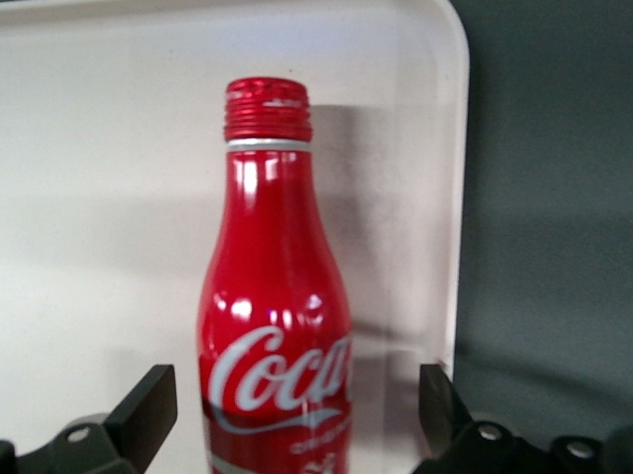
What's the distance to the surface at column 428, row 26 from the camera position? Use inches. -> The surface at column 428, row 26 sits about 5.8in away.
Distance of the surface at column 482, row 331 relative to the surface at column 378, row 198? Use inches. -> About 2.5in.
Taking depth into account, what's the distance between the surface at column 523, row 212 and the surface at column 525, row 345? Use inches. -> The distance is about 2.0in.
